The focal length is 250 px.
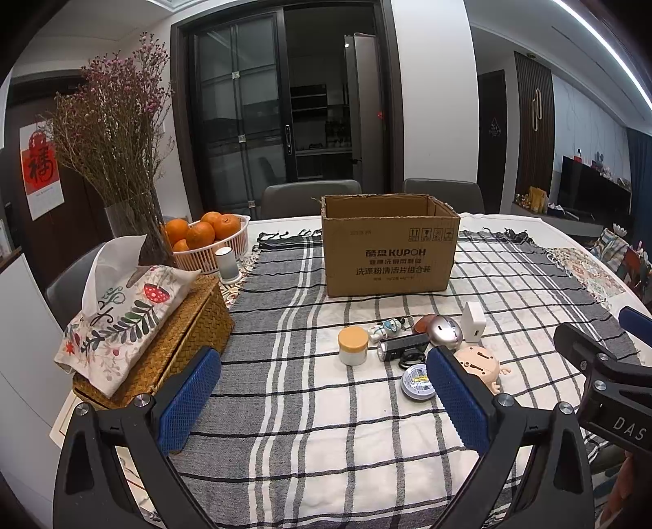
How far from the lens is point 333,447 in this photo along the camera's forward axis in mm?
225

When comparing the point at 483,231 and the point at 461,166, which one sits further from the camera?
the point at 461,166

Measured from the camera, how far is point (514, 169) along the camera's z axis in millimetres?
2104

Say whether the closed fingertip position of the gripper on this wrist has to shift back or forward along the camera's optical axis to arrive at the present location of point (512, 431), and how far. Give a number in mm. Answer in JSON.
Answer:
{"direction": "back", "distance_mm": 84}

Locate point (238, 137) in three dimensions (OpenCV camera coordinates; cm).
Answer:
(-59.4, -97.7, 148.8)

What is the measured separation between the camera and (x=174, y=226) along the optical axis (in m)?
0.58

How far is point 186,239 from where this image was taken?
514 mm

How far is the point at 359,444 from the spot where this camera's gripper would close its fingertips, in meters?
0.18

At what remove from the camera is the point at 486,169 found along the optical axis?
106.95 inches

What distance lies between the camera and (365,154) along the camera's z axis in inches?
65.64

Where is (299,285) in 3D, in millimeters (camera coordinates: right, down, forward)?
(-47, 17, 496)

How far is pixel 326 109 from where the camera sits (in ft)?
9.78

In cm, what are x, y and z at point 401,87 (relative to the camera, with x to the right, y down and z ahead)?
(49.7, -119.9, 119.6)

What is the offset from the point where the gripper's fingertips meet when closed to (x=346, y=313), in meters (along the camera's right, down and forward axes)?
(0.039, 0.027, 0.284)

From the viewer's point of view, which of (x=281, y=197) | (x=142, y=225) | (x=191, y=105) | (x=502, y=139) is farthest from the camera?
(x=502, y=139)

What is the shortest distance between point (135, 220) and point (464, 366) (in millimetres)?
572

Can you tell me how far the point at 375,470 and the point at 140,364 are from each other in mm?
278

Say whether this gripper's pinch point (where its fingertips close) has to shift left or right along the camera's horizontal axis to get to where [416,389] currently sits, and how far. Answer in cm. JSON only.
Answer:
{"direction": "right", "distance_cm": 11.0}

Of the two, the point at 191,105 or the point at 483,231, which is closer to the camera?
the point at 483,231

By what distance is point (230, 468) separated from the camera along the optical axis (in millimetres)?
198

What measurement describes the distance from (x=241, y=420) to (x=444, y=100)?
1.88 meters

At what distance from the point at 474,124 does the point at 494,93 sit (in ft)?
6.19

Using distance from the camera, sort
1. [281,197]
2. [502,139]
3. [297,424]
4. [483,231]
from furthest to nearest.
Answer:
[502,139], [281,197], [483,231], [297,424]

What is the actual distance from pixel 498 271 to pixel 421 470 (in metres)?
0.48

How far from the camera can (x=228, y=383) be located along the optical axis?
30.3 centimetres

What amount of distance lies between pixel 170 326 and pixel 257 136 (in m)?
1.62

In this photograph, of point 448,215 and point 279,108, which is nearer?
point 448,215
